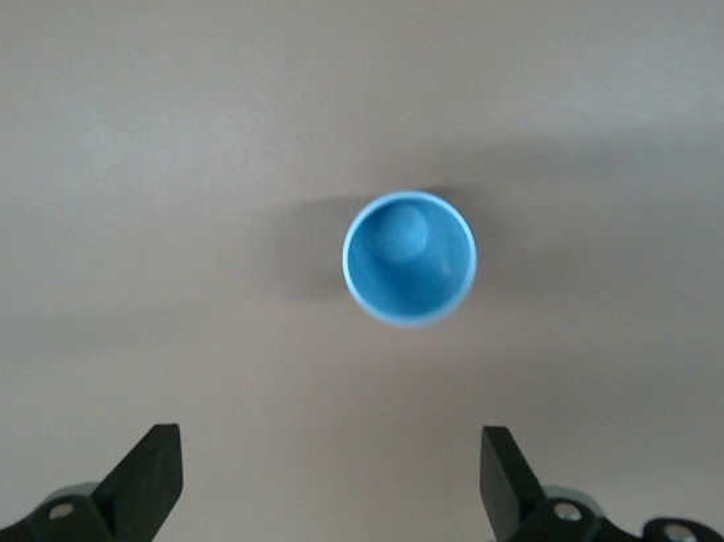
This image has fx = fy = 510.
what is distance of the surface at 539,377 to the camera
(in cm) about 41.7 cm
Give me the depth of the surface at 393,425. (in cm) about 42.4 cm
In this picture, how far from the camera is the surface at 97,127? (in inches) about 14.5 in
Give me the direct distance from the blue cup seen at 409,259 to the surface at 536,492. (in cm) about 28.3 cm
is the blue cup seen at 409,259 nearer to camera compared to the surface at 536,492 no
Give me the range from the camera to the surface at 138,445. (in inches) about 5.4 in
